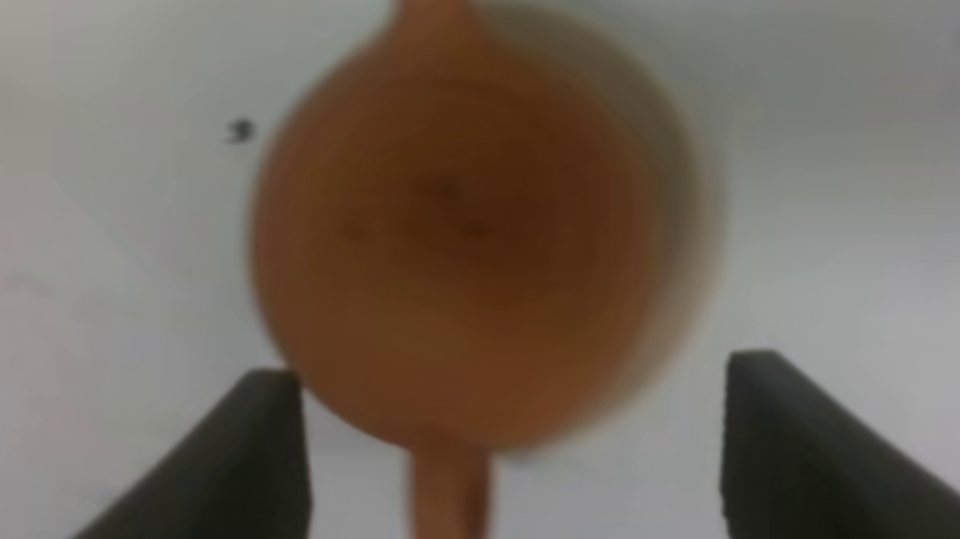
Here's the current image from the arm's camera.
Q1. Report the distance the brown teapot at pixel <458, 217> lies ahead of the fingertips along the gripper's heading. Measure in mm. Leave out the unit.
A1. 63

